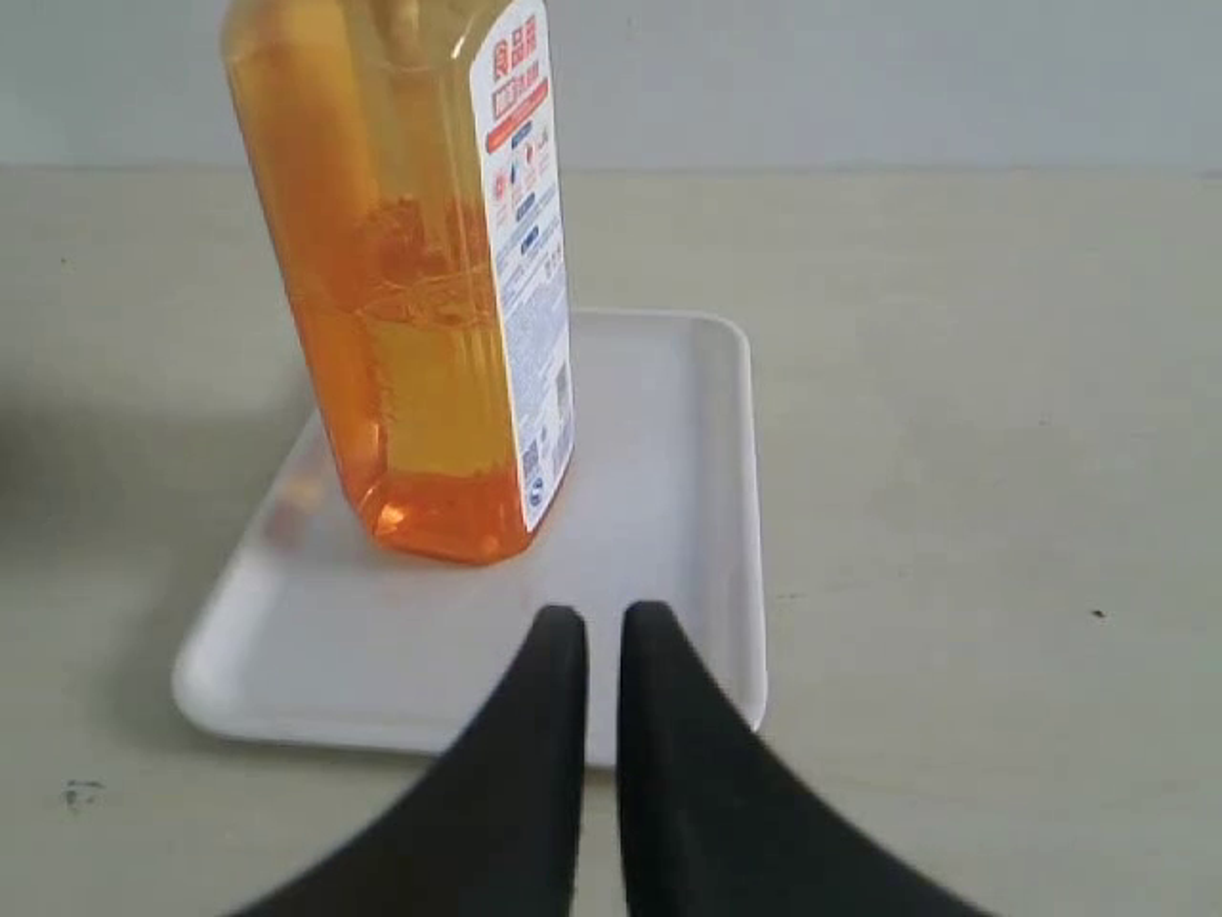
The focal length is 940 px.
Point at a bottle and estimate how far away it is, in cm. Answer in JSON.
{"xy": [396, 119], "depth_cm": 25.5}
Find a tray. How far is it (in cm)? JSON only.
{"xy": [329, 639], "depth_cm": 32.9}
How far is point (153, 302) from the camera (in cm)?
51.9
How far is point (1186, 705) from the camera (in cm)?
30.5
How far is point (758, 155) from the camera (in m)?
0.646
